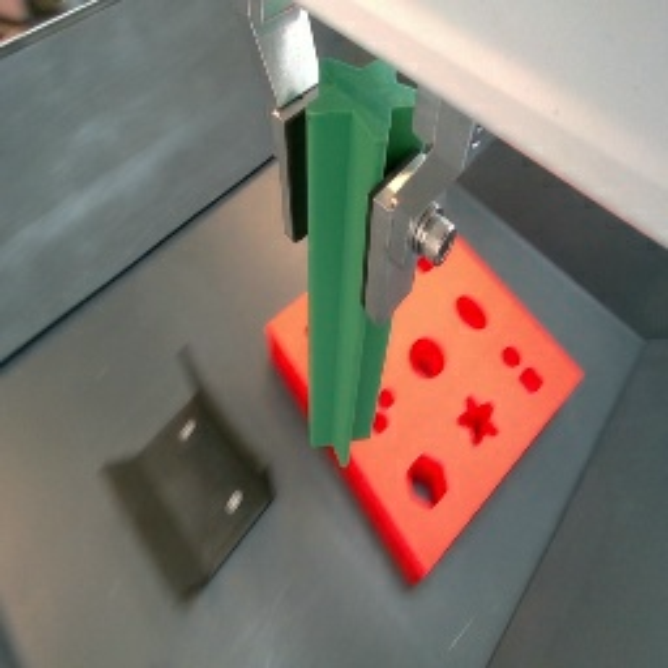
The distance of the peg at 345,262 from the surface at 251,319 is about 34.1 cm.
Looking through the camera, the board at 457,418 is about 38.6 cm away.
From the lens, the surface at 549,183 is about 50.2 cm away.
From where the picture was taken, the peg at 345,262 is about 15.3 cm away.
